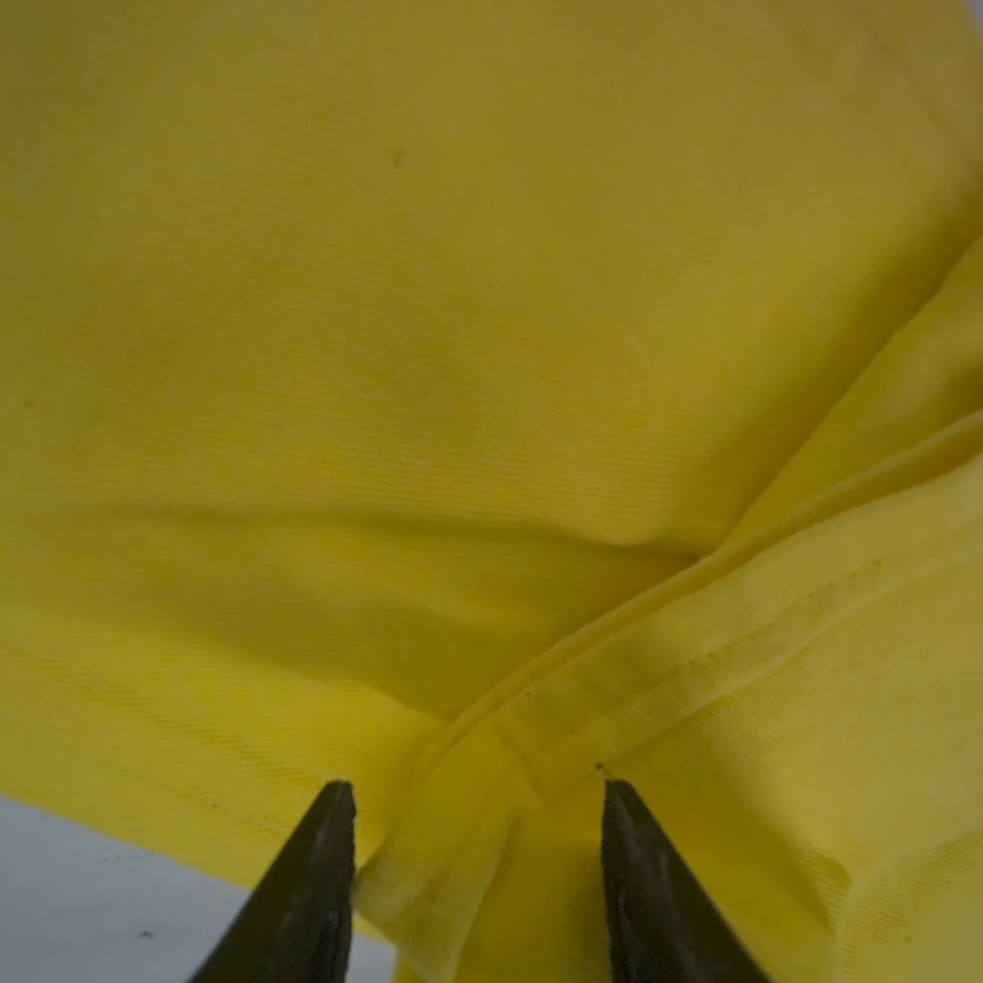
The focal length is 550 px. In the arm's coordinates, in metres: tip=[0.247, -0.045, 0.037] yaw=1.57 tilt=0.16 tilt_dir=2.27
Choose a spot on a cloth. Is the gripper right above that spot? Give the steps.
Cloth: pixel (249, 341)
Where the gripper would land: (434, 714)
Gap right in the picture: about -0.029 m
Gap up in the picture: about 0.071 m
Picture right, in the arm's axes = (cos(yaw), sin(yaw)) = (cos(1.57), sin(1.57)) = (0.001, 1.000)
Picture up, in the arm's axes = (-sin(yaw), cos(yaw)) = (-1.000, 0.001)
Move = gap right * picture right + gap up * picture up = -0.029 * (0.001, 1.000) + 0.071 * (-1.000, 0.001) = (-0.071, -0.029) m
Goal = tip + move = (0.247, -0.045) + (-0.071, -0.029) = (0.176, -0.074) m
Distance to move = sqrt((-0.071)^2 + (-0.029)^2) = 0.077 m
Lined up (within 0.02 m)? 0.077 >= 0.02, so no
